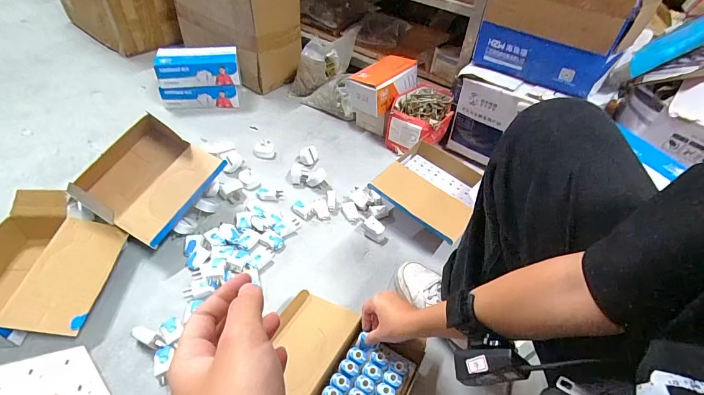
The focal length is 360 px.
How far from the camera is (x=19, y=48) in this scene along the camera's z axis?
1.125 m

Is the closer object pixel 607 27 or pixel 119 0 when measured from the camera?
pixel 607 27

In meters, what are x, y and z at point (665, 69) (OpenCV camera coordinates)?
(0.619, -0.252, 0.709)

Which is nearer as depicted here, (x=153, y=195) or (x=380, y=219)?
(x=153, y=195)

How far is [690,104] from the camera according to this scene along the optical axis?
646 millimetres

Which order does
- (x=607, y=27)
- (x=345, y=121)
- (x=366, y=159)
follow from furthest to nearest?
1. (x=345, y=121)
2. (x=366, y=159)
3. (x=607, y=27)

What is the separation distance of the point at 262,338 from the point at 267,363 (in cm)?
1.2

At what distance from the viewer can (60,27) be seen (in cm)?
123.1

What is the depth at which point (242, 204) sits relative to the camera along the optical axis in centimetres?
81.3

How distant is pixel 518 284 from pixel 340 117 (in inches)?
33.09

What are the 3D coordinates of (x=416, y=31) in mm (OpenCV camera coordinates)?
(220, -562, 1219)

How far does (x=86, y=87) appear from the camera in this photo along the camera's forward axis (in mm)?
1035

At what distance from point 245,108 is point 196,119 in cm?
15.4

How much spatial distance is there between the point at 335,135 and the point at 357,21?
20.11 inches

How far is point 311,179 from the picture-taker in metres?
0.853

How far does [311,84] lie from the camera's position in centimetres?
110.2

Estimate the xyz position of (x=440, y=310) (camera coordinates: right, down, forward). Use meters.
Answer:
(0.106, 0.136, 0.432)

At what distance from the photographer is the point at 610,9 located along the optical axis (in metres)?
0.632

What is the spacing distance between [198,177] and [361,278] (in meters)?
0.384

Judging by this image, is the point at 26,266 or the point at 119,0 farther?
the point at 119,0

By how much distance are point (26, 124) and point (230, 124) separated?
49.2cm

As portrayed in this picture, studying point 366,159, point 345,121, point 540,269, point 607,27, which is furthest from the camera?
point 345,121

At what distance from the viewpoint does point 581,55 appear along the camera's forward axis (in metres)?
0.695
